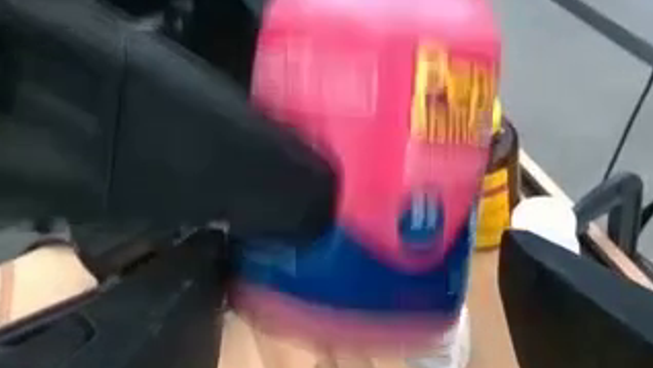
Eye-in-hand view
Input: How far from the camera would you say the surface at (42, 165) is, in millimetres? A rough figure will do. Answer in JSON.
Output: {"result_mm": 114}
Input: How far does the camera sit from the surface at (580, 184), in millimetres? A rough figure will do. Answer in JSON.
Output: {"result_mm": 1803}
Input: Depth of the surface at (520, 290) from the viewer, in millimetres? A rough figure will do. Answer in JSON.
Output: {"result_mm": 100}
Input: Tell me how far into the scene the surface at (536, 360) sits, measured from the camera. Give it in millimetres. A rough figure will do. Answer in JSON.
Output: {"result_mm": 96}
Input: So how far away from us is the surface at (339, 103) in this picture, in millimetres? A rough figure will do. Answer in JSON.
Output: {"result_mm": 97}
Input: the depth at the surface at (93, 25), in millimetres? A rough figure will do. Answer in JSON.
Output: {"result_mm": 104}
